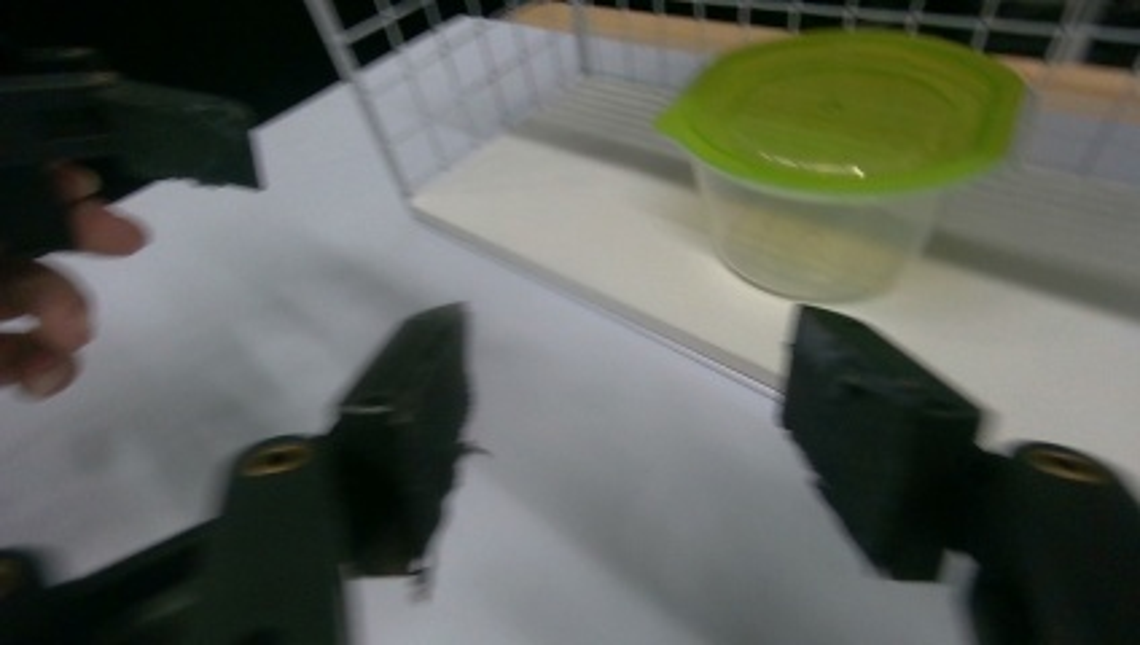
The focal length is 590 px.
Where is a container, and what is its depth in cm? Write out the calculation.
Position in the image: (832, 124)
Endpoints: (723, 261), (921, 35)
Span in pixels = sqrt((921 - 723)^2 + (261 - 35)^2) = 300 px
Real span ≈ 10.4 cm
Depth = focal length * real span / span in pixels = 590 * 10.4 / 300 = 20.5 cm
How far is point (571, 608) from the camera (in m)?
0.17
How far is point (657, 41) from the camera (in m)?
0.41
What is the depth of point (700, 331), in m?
0.22
